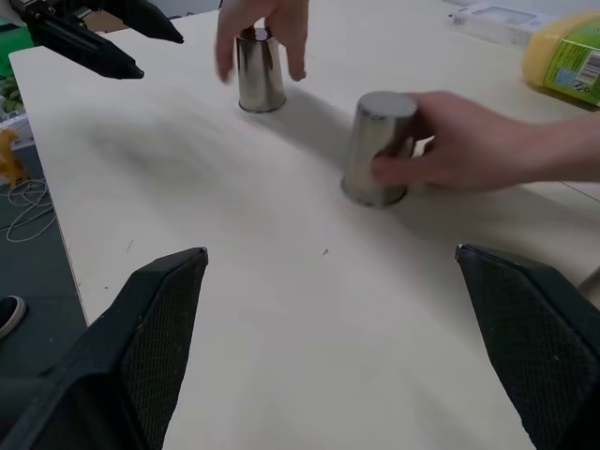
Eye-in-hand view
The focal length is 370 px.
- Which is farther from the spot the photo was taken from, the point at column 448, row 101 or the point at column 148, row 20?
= point at column 148, row 20
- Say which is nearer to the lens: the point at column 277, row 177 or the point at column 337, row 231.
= point at column 337, row 231
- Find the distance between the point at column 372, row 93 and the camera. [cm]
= 29.0
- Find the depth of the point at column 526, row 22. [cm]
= 56.8
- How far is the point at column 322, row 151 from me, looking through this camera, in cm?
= 37.2
